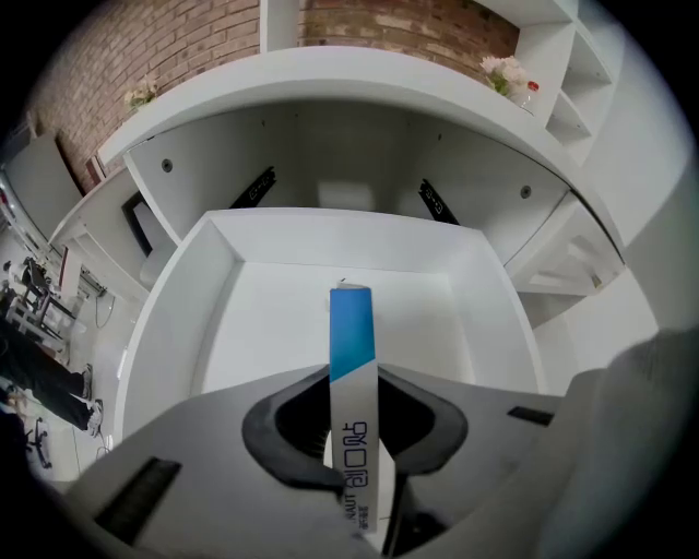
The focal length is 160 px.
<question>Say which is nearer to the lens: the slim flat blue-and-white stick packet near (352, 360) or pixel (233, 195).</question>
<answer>I'd say the slim flat blue-and-white stick packet near (352, 360).</answer>
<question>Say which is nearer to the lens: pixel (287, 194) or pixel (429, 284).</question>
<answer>I'd say pixel (429, 284).</answer>
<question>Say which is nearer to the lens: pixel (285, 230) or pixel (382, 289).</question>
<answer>I'd say pixel (285, 230).</answer>
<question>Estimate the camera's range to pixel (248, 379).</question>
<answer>It's about 14.0 cm away.</answer>
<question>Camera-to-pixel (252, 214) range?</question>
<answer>Approximately 15.7 cm.</answer>
